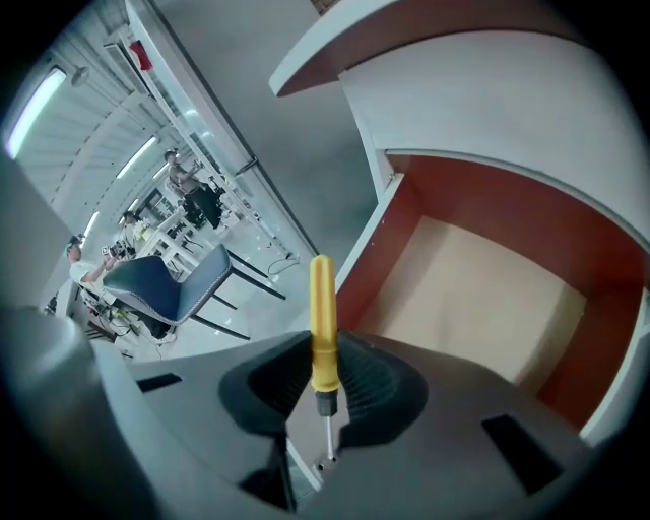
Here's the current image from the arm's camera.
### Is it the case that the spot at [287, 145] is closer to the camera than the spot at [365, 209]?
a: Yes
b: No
a

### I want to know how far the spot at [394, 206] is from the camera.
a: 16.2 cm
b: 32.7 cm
a

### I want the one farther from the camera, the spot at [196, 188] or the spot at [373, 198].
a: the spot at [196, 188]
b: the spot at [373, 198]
a

